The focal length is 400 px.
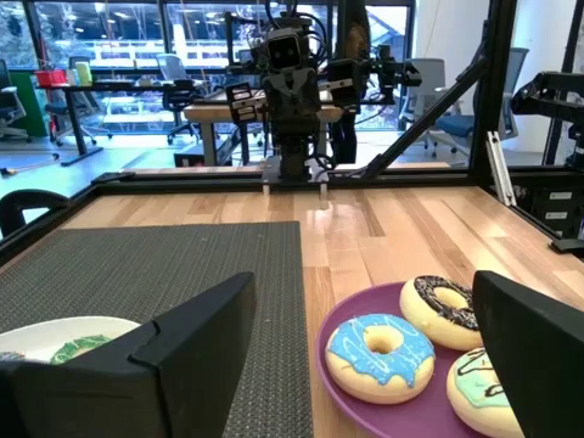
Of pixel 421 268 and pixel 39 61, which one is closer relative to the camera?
pixel 421 268

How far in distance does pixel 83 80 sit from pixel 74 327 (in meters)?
4.37

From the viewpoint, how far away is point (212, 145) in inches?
74.13

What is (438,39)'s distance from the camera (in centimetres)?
387.0

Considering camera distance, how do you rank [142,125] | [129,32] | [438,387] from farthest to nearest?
[142,125] → [129,32] → [438,387]

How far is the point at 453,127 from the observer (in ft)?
11.71

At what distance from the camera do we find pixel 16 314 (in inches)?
16.25

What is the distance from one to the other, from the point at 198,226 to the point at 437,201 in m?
0.40

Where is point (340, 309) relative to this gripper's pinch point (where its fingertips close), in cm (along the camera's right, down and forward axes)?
(2.2, 6.0, 23.8)

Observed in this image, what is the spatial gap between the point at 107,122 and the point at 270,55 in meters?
4.26

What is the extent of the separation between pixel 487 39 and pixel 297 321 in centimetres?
60.7

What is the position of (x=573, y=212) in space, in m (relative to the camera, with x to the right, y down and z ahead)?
(0.579, -0.014, 0.753)

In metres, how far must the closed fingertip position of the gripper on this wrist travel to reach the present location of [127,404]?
0.07

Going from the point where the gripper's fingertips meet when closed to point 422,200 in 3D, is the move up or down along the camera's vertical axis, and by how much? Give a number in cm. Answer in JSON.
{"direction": "up", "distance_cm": 5.4}

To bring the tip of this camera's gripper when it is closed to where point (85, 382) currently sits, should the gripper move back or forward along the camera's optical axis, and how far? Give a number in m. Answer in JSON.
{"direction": "back", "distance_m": 0.060}

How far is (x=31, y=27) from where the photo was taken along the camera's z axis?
395.4 cm

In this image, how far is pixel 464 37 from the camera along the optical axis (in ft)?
12.55

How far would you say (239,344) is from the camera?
9.4 cm

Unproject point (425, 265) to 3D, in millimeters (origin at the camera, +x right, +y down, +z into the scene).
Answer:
(163, 57, 467)

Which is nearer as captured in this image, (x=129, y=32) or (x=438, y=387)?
(x=438, y=387)

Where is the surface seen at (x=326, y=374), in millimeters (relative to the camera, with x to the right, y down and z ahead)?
(26, 113, 285)

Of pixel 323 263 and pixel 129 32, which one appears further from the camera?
pixel 129 32

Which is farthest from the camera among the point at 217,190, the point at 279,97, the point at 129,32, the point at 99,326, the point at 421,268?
the point at 129,32

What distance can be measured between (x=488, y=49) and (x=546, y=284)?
1.491 ft

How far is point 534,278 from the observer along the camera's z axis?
16.86 inches

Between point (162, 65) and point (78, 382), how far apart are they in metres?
4.38

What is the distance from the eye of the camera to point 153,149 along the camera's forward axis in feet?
13.53
